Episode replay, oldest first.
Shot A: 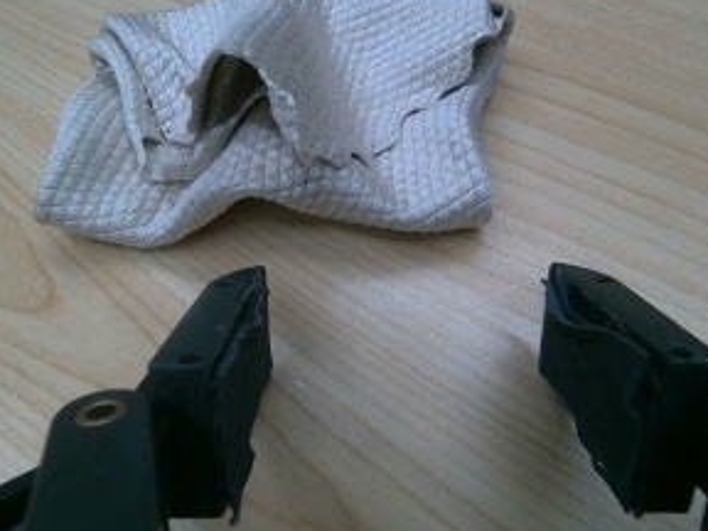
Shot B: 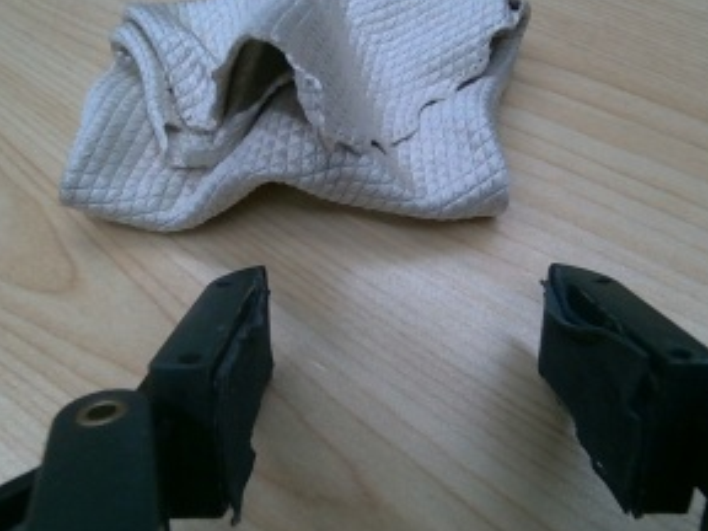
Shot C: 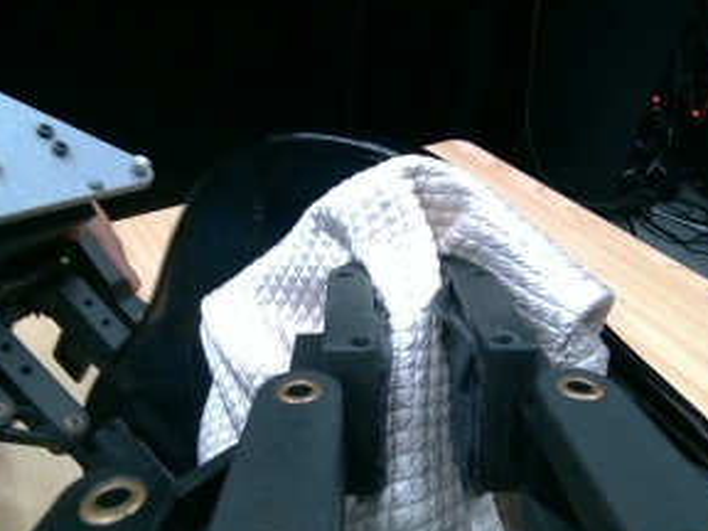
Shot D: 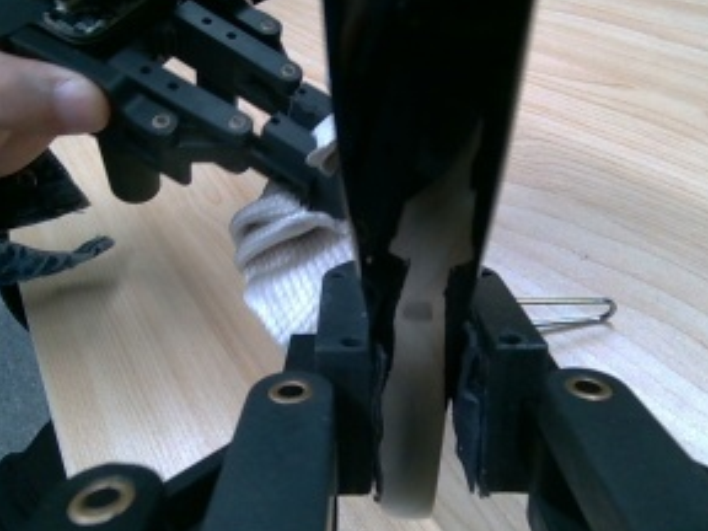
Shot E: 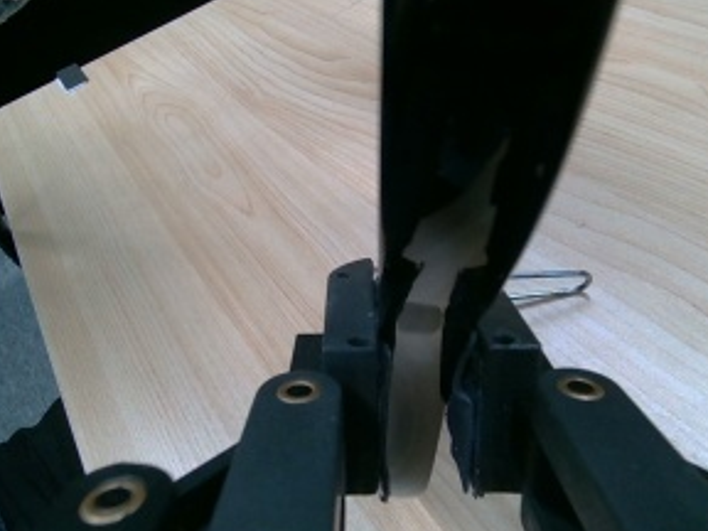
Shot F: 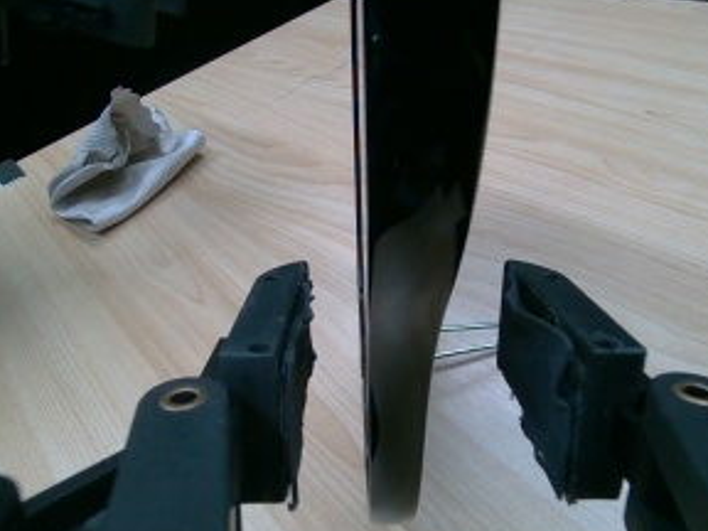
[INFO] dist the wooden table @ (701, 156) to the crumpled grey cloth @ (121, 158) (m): 0.38
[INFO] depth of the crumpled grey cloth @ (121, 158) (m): 0.39
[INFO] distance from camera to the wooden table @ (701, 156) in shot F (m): 0.31
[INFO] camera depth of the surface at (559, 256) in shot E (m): 0.23
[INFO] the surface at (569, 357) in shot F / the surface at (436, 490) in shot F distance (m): 0.14
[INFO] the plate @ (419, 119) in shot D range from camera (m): 0.06
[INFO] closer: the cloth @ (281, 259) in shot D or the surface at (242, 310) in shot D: cloth @ (281, 259) in shot D
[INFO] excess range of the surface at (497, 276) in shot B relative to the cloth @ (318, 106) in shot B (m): 0.03
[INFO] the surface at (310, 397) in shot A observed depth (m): 0.10
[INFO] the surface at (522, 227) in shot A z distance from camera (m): 0.12
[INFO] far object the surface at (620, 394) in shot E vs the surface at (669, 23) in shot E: surface at (669, 23) in shot E
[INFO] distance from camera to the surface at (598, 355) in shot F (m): 0.07
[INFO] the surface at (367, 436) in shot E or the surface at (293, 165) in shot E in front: surface at (367, 436) in shot E
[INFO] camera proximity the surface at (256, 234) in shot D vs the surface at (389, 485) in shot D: surface at (389, 485) in shot D
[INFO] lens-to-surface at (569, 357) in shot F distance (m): 0.08
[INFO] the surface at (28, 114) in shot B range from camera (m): 0.15
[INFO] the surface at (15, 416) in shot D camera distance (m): 1.15
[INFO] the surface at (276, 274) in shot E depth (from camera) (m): 0.27
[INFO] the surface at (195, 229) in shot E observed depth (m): 0.30
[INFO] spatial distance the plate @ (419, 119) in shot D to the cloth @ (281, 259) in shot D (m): 0.12
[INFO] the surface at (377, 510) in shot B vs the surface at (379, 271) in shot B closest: surface at (377, 510) in shot B
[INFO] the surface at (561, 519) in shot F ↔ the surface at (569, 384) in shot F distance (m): 0.13
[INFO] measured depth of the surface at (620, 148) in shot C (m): 1.58
